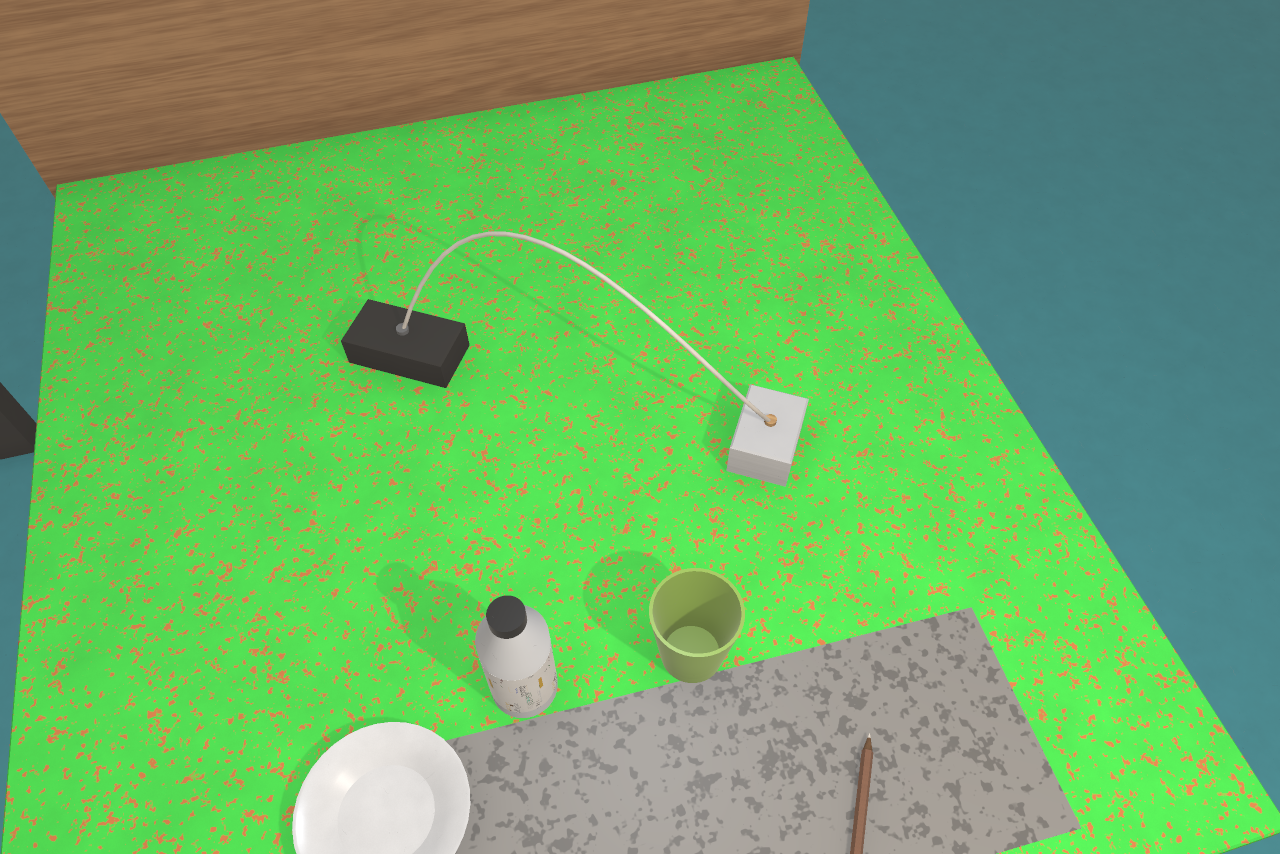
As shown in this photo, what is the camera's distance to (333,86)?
48.39 inches

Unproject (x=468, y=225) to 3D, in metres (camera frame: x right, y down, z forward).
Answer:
(-0.212, -0.249, 1.190)

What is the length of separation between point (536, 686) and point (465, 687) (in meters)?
0.096

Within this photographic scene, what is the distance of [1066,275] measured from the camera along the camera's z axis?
2.136 metres

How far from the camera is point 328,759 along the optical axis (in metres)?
0.797

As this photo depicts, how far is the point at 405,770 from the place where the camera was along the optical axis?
0.806 m

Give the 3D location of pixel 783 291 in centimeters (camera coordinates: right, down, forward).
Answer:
(16.8, -15.9, 112.9)

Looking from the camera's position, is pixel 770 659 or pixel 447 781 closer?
pixel 447 781

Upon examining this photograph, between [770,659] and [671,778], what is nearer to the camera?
[671,778]

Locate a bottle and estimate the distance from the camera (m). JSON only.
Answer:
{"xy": [517, 657], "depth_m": 0.744}

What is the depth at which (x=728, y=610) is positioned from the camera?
83.0 centimetres

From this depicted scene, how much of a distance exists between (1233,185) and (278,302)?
7.355 ft

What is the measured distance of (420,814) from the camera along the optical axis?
786 mm

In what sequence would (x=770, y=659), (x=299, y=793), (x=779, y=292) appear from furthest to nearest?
(x=779, y=292)
(x=770, y=659)
(x=299, y=793)

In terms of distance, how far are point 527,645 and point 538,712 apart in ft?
0.395

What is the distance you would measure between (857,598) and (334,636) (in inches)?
19.11

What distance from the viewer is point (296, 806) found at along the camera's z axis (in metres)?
0.774

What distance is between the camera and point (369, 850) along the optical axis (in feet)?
2.527
